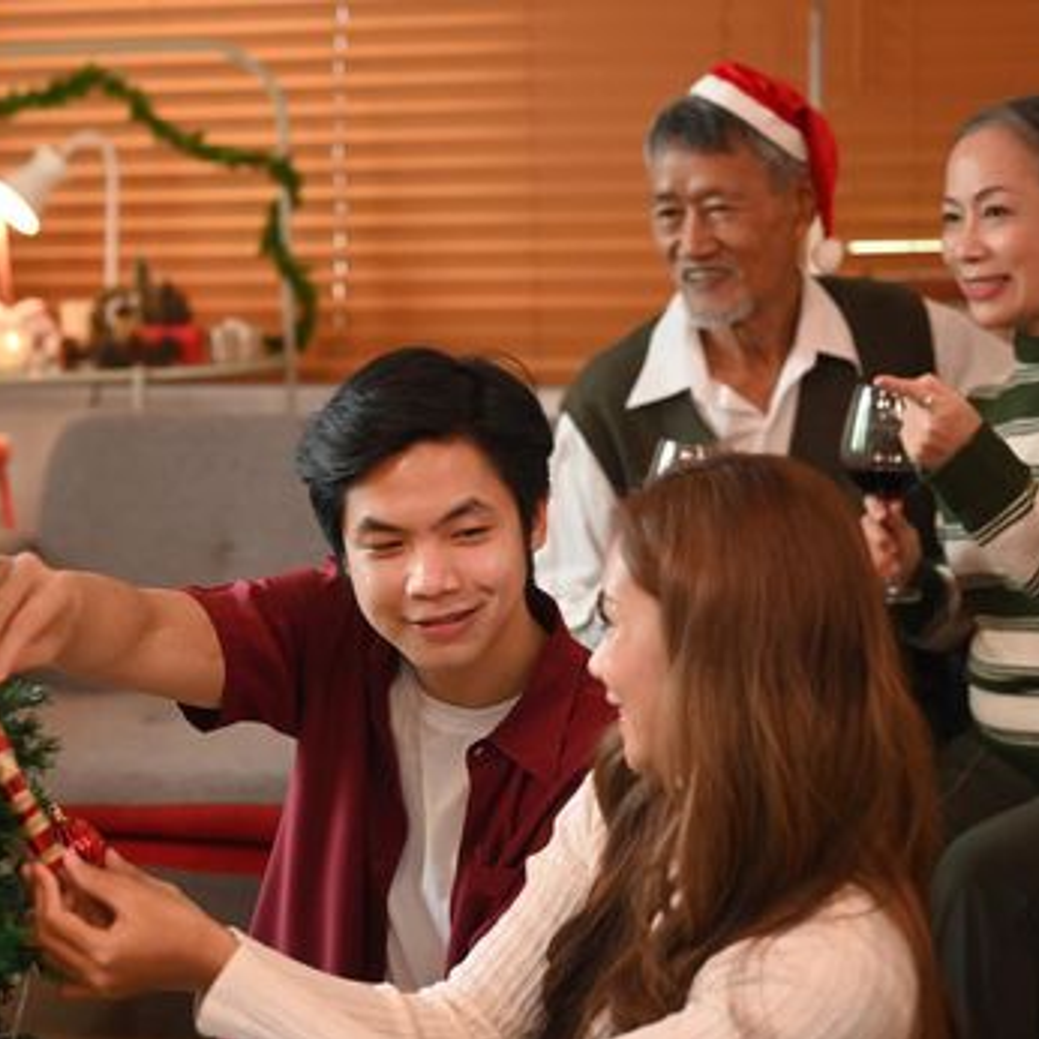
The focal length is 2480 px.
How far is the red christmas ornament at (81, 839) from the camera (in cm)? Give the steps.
Edges: (55, 815), (106, 858)
Physical size ≈ 4.6 cm
Apparent size = √((106 − 55)² + (858 − 815)²) = 67 px
Distance from the camera = focal length × physical size ÷ apparent size = 2480 × 4.6 ÷ 67 = 170.3 cm
